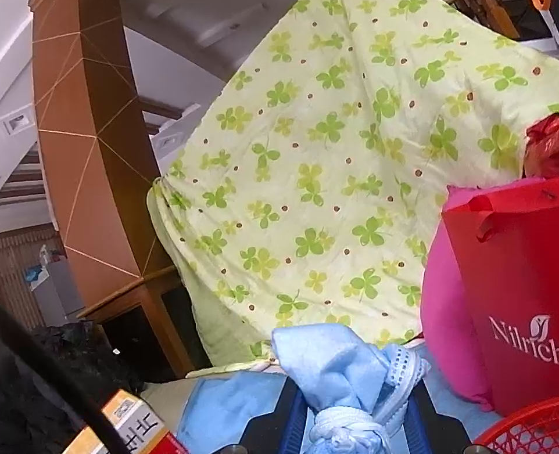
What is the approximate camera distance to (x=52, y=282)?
3923mm

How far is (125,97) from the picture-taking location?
4.867ft

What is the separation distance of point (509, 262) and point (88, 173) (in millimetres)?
1401

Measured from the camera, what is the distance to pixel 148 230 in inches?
53.28

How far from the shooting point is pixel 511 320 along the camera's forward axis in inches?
12.65

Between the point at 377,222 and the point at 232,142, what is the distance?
1.999 ft

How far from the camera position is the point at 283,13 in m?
3.184

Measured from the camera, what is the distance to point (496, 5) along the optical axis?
1021mm

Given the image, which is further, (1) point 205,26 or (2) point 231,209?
(1) point 205,26

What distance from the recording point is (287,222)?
1218 millimetres

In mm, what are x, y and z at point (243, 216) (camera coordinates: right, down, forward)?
(-129, -38, 1269)

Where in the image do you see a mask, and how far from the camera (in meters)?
[350,422], 0.088 meters

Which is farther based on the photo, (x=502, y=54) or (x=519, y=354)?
(x=502, y=54)

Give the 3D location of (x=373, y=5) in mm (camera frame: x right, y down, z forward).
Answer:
(263, -762, 1008)

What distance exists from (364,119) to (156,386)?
3.830 ft

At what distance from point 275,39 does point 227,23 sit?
2.342 m

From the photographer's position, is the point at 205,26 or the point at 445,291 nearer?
the point at 445,291

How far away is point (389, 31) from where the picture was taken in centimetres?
93.8
